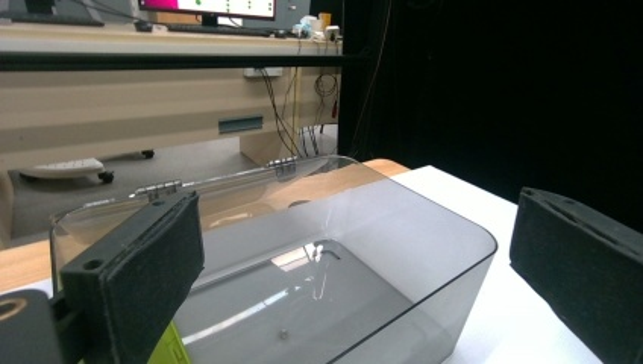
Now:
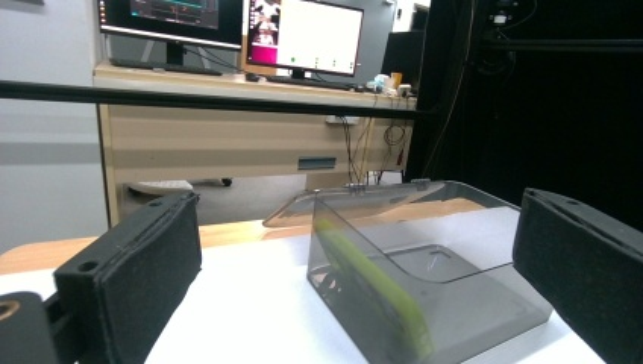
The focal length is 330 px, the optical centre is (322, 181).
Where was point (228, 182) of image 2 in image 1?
[149, 154]
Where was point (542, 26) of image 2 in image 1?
out of view
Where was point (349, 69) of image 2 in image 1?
[268, 10]
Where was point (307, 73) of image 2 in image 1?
[220, 19]
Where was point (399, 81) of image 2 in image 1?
[328, 22]
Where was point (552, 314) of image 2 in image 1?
[462, 337]
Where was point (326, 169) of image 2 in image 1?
[254, 129]
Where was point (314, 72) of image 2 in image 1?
[228, 16]
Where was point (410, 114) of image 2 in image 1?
[338, 60]
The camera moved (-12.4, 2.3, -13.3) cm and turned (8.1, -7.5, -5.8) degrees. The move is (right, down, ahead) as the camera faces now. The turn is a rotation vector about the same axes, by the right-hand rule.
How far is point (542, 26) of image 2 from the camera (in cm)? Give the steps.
Match in image 1: out of view, so can't triangulate
Estimated depth ≈ 124.8 cm
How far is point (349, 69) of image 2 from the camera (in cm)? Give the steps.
Match in image 1: (268, 10)
Lens distortion: small
With the camera's turn undone = (268, 10) rotated by (-8.1, 7.5, 5.8) degrees = (328, 65)
Shift in x = 328 - 349 = -21 px
Pixels from centre = 328 - 322 = 6 px
Depth = (focal length · move right - pixels from centre · move ahead) / shift = (330 · (-12.4) - 6 · (-13.3)) / (-21) = (-4092 - (-79.8)) / (-21) = -4012.2 / (-21) = 191.1 cm
